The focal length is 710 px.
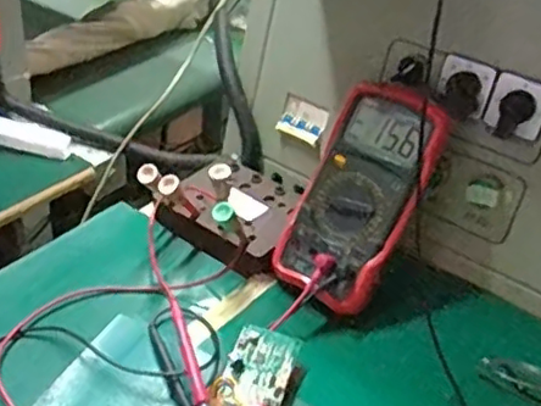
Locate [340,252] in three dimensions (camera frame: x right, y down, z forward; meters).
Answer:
(0.061, 0.043, 0.624)

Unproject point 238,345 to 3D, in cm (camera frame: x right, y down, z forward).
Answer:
(-2.6, 11.4, 57.0)

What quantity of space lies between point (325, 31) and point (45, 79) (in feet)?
1.620

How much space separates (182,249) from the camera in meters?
0.701

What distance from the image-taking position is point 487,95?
2.065 feet

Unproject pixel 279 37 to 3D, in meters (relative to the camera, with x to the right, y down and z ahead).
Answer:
(0.010, -0.175, 0.750)

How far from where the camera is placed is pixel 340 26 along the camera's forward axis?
708mm

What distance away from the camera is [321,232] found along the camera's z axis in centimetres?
63.9

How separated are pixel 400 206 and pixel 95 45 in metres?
0.641

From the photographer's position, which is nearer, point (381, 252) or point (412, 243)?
point (381, 252)

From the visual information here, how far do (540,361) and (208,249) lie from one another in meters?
0.316

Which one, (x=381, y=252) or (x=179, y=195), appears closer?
(x=381, y=252)

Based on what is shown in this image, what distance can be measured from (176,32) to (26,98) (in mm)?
338

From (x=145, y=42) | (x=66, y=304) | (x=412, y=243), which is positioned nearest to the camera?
(x=66, y=304)

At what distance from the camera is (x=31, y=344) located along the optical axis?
1.895 ft

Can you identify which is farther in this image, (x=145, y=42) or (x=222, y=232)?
(x=145, y=42)

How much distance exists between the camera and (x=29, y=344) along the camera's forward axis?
1.897ft

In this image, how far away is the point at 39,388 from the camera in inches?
21.28

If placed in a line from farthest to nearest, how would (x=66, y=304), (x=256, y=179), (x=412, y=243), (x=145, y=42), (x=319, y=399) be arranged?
(x=145, y=42) > (x=256, y=179) > (x=412, y=243) > (x=66, y=304) > (x=319, y=399)

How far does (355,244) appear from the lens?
0.623 meters

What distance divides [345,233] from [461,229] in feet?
0.378

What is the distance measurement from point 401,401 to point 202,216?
10.02 inches

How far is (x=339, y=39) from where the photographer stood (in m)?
0.713
